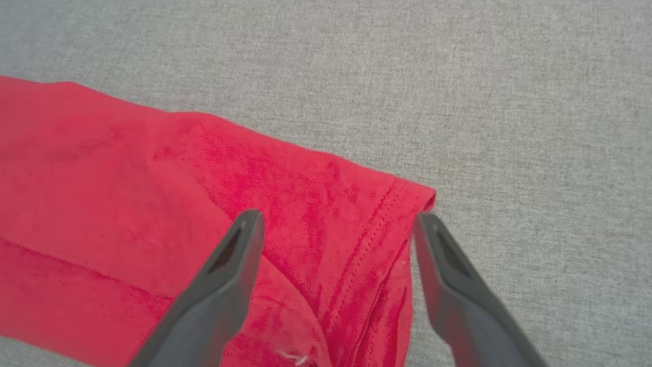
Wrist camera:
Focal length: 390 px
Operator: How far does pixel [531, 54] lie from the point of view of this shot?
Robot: 0.208m.
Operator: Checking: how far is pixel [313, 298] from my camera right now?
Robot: 0.165m.
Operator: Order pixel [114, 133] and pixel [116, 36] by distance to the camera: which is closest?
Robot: Pixel [114, 133].
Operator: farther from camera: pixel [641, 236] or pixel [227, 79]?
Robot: Pixel [227, 79].
